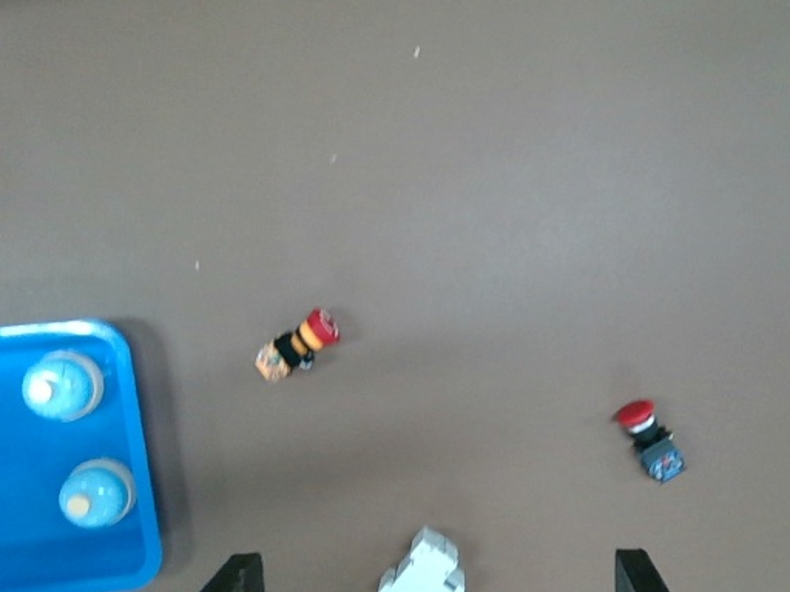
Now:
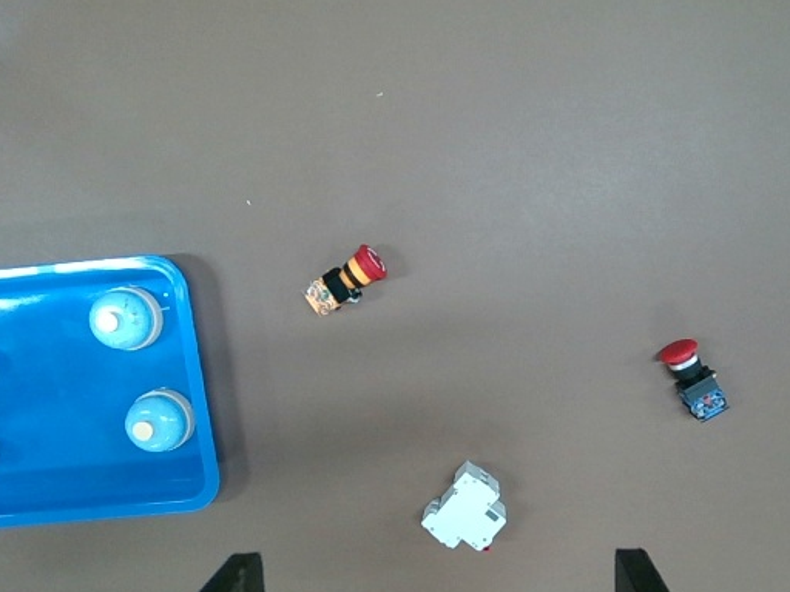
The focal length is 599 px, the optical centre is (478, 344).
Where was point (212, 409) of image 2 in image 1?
[155, 479]
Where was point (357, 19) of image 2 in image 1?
[309, 85]
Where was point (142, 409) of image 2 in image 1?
[79, 482]
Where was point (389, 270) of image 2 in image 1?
[342, 334]
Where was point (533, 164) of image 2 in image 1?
[487, 227]
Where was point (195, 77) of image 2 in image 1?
[142, 140]
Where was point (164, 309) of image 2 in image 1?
[105, 375]
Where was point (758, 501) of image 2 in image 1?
[719, 561]
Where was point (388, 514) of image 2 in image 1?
[342, 585]
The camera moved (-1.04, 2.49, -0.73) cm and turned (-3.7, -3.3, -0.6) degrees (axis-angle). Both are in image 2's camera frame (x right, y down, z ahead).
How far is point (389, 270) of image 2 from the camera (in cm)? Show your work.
Match in image 1: (342, 334)
Lens distortion: small
With the camera's turn undone = (342, 334) rotated by (3.7, 3.3, 0.6) degrees = (378, 294)
Disparity in y = 294 - 270 = 24 px
Pixels from centre = 294 - 344 = -50 px
Depth = (focal length * move down - pixels from centre * move ahead) / disparity = (599 * 2.49 - (-50) * (-0.73)) / 24 = (1491.51 - 36.5) / 24 = 1455.01 / 24 = 60.6 cm
